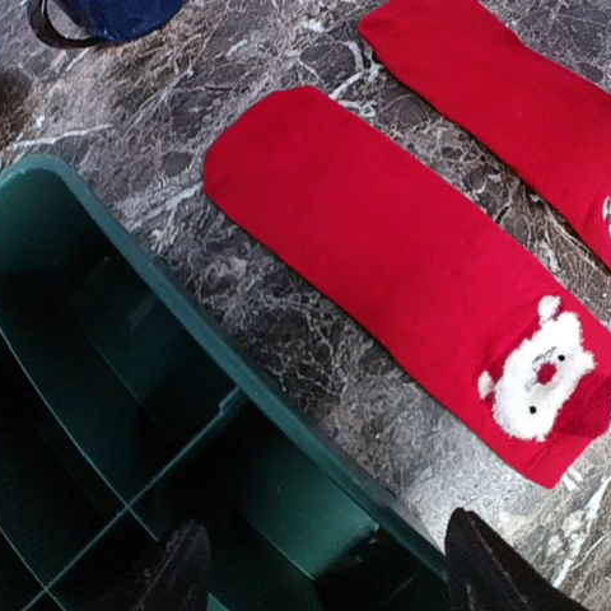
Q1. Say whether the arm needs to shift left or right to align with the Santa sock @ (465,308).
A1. right

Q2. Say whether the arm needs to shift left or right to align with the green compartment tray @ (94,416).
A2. left

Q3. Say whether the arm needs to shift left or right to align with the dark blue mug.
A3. left

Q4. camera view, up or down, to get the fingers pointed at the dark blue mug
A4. up

